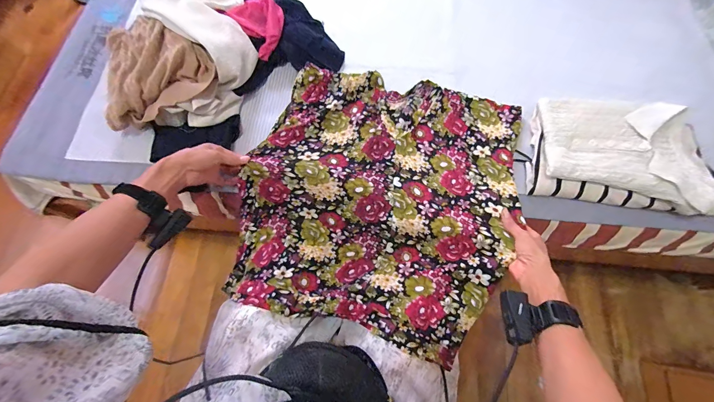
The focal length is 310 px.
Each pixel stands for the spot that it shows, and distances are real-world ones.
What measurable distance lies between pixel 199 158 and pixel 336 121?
291mm

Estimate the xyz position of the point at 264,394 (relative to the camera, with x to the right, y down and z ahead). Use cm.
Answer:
(-12.0, 25.0, 39.6)

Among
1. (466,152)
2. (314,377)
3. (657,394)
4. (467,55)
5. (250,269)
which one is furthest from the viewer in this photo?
(657,394)

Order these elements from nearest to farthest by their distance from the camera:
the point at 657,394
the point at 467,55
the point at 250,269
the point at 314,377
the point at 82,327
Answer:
the point at 82,327, the point at 314,377, the point at 250,269, the point at 467,55, the point at 657,394

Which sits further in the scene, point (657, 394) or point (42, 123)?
point (657, 394)

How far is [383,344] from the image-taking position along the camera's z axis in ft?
1.730

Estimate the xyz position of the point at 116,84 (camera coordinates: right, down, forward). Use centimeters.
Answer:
(-47.7, -23.1, 60.8)

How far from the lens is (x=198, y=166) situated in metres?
0.512

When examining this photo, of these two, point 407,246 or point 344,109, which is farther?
point 344,109

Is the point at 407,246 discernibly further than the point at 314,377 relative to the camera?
Yes

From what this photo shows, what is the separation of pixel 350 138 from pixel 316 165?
0.103 meters

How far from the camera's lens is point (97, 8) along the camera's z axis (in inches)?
29.48

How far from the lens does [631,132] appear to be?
1.964 ft

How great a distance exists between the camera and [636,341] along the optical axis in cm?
100.7

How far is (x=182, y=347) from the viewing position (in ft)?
3.276

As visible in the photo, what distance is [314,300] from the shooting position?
0.576 metres

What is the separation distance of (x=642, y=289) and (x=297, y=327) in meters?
1.169

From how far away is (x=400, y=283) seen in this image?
1.871ft

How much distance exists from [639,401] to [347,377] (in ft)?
3.589

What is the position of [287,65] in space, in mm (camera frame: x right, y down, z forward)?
(-162, -316, 713)

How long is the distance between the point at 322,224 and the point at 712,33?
1015mm

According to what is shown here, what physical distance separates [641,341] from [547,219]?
0.803 meters

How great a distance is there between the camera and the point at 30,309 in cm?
27.1
